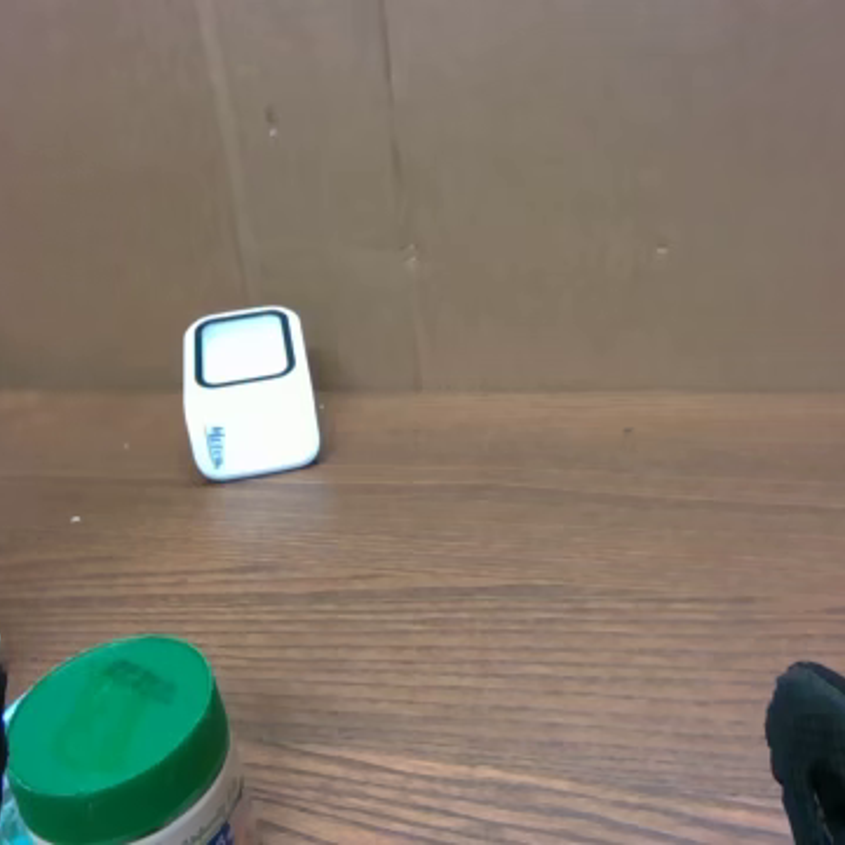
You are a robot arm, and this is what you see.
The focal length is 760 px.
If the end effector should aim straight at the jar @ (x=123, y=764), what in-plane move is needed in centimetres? left 8.3 centimetres, then down 11.1 centimetres
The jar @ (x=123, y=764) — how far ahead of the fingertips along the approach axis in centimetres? around 8.6 centimetres
